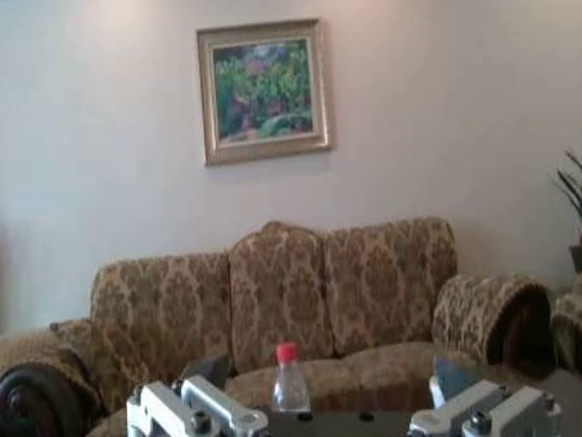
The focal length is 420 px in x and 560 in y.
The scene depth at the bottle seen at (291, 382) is 2.2ft.
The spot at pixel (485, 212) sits 8.8ft from the camera.
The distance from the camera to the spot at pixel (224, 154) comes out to 8.7ft.
